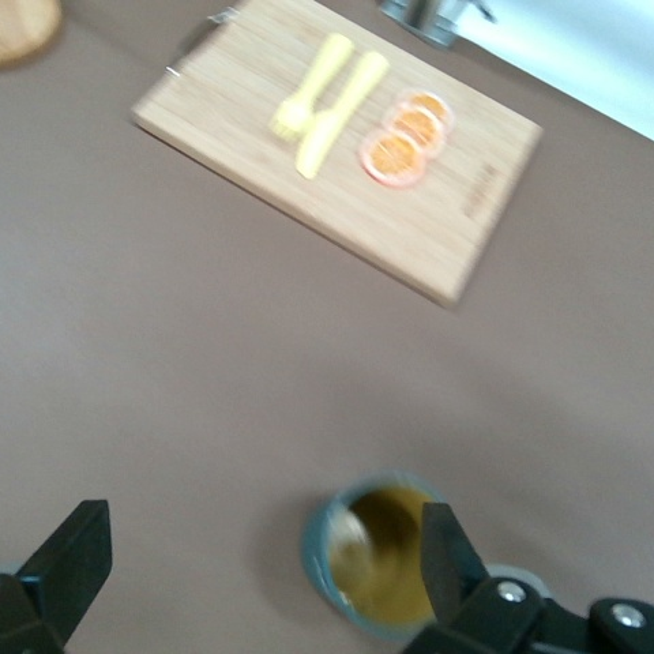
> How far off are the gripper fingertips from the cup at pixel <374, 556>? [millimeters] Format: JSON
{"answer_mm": 231}
